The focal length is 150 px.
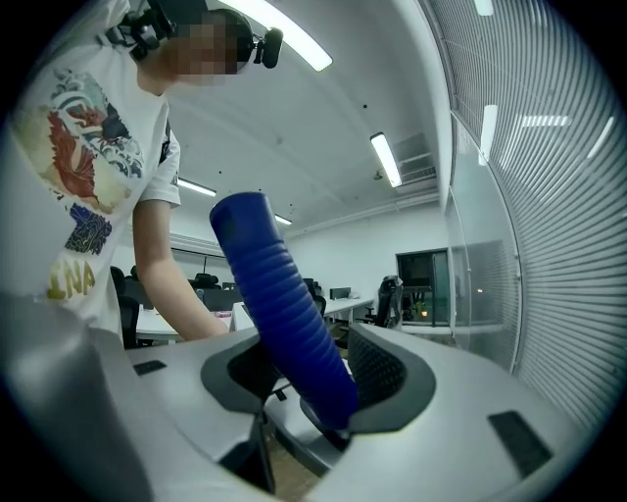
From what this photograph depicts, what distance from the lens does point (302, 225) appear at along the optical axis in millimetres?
5431

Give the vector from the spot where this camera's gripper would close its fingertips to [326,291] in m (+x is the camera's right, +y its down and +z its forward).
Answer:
(0.328, 1.174, 4.313)

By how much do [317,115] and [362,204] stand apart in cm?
266.7

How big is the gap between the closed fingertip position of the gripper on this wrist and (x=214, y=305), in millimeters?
1814

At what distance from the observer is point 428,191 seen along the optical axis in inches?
112.56

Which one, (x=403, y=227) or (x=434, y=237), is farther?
(x=403, y=227)

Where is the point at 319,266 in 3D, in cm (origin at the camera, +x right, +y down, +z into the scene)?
(11.8, 47.1, 474.1)

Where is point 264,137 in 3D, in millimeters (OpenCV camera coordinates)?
(-1007, -2198, 2345)

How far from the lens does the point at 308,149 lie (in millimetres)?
2683

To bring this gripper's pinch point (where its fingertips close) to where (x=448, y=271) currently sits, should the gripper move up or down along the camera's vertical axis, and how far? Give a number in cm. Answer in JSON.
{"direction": "down", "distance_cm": 41.4}

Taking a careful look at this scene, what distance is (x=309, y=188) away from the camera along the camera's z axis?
12.748 feet

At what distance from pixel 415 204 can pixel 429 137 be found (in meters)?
1.670

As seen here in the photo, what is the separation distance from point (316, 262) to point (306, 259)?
1.617 ft

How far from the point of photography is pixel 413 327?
9.732 feet

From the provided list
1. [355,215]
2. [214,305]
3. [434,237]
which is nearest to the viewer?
[214,305]

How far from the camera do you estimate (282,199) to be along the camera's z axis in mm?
4367

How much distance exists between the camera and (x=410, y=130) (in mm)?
2059

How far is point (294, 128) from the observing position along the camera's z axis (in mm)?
2224

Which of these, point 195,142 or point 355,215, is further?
point 355,215

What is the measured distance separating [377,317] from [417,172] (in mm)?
3122

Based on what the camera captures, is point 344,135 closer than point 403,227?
Yes

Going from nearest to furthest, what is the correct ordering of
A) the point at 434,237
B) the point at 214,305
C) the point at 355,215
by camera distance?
the point at 214,305 < the point at 434,237 < the point at 355,215

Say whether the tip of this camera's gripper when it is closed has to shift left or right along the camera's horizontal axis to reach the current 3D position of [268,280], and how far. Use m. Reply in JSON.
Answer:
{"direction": "left", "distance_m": 0.019}

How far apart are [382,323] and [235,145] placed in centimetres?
393.7

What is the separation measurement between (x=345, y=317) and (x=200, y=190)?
4807 mm

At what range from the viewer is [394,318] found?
239.7cm

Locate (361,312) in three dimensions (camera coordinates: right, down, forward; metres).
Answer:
(1.041, 1.380, 3.142)
